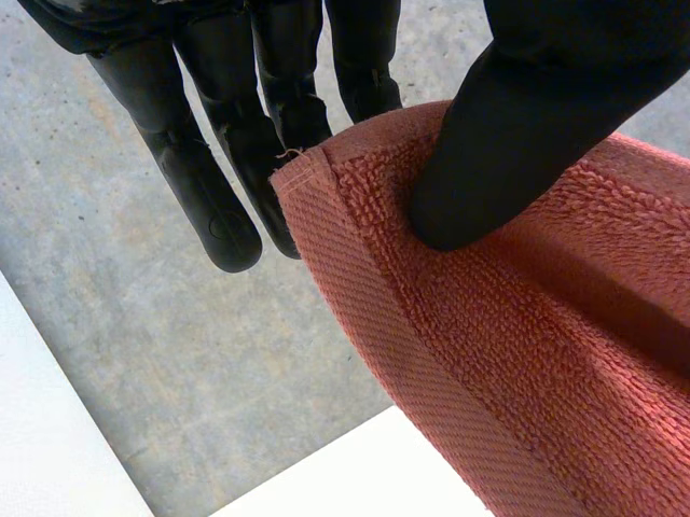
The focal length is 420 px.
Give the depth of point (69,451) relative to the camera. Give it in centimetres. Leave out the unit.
52.4
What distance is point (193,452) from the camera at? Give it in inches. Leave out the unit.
24.6
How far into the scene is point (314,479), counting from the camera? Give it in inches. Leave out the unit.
22.4
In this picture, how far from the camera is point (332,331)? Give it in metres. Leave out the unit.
0.649
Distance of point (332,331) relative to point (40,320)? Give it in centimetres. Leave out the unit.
41.3
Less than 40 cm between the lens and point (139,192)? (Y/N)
N.
